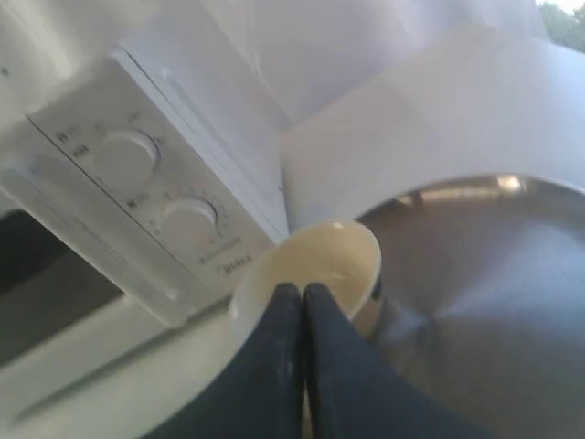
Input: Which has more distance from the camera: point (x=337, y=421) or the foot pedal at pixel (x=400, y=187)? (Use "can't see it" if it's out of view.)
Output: can't see it
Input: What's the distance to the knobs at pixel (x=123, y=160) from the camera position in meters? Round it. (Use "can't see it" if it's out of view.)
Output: 0.33 metres.
